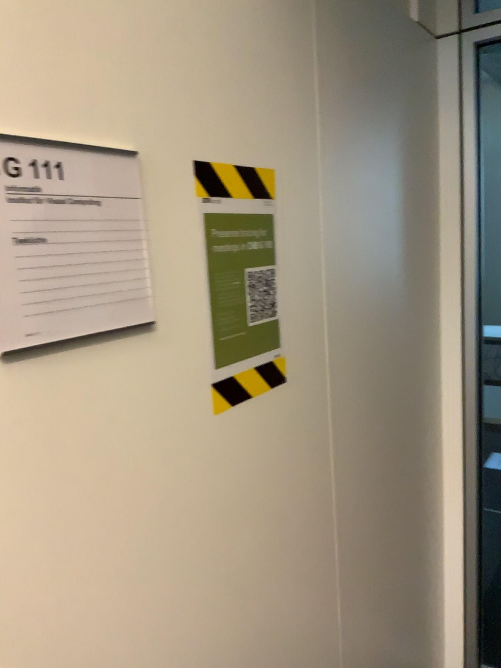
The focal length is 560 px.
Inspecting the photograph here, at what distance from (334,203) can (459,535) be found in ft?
4.08

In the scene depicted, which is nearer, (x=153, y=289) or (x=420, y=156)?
(x=153, y=289)

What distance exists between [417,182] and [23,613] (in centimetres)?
139

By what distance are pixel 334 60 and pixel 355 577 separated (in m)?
1.12

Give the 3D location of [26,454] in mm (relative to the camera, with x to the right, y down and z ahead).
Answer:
(-233, 133, 586)

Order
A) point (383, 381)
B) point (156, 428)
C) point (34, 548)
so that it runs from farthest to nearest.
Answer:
point (383, 381)
point (156, 428)
point (34, 548)

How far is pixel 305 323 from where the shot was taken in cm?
107

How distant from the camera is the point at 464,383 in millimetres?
1766

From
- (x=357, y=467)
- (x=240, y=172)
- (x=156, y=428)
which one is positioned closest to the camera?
(x=156, y=428)

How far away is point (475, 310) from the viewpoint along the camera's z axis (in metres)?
1.73

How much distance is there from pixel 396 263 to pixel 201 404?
2.71 ft

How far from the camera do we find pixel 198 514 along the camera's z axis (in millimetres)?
824

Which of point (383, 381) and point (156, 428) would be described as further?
point (383, 381)

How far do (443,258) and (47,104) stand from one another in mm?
1357

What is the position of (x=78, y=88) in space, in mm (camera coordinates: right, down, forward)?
(-191, -265, 626)

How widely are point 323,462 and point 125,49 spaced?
0.83 meters

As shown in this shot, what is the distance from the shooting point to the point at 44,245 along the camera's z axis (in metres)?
0.59

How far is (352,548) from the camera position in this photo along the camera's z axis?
1.27 m

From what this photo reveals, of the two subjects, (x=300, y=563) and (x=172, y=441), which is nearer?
(x=172, y=441)

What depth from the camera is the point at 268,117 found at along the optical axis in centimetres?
94

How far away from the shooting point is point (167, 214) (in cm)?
75

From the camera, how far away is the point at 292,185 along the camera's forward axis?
1012mm

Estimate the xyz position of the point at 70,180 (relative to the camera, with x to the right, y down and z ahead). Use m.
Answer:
(-0.20, -0.16, 0.61)
